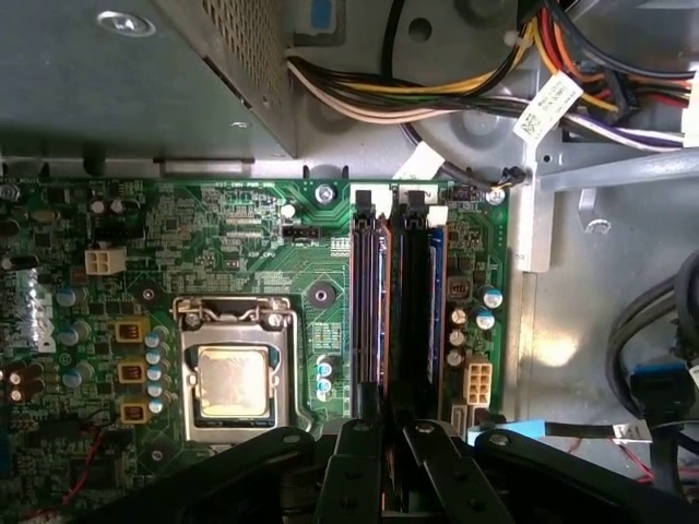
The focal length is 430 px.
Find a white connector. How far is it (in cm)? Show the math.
Position in the image: (103, 262)
Opposite edges: (105, 249), (107, 275)
Size in pixels = √((107 - 105)² + (275 - 249)²) = 26 px
Actual size ≈ 1.1 cm
Depth = focal length · actual size / size in pixels = 430 · 1.1 / 26 = 18.2 cm
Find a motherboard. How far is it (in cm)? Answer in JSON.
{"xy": [186, 317], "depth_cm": 18.5}
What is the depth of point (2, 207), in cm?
18.0
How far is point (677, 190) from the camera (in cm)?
20.1
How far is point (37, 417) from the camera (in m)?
0.193
